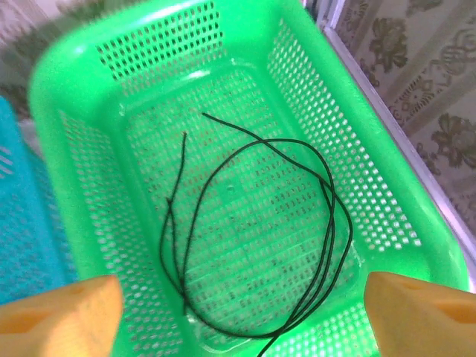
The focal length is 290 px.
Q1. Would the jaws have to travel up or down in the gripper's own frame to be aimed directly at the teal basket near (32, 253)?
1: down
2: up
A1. 1

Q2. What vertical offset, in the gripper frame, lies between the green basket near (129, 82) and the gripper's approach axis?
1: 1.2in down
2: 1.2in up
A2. 2

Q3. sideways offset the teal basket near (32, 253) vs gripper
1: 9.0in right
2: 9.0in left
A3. 2

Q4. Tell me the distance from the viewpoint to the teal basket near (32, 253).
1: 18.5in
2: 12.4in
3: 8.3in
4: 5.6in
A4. 2

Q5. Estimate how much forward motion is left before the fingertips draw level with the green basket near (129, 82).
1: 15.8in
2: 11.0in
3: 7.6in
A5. 2

